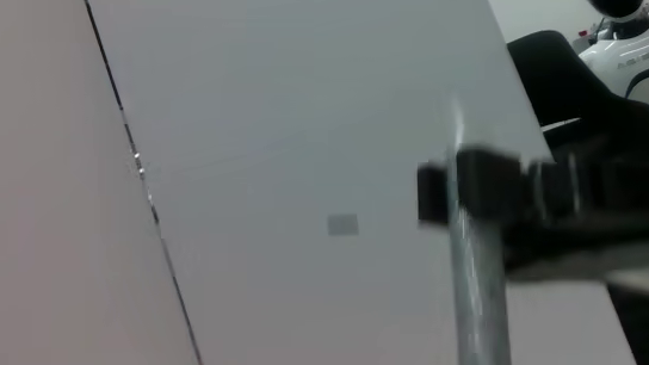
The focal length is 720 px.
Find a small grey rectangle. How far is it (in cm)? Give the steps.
Pixel: (341, 224)
Opposite edges: (327, 225), (357, 225)
Apparent span = 357 - 327 = 30 px
Physical span: about 2.9 cm
Depth = focal length * physical span / apparent span = 720 * 2.9 / 30 = 69.6 cm
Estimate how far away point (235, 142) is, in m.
0.74
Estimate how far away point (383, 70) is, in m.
0.69
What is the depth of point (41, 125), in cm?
67.6
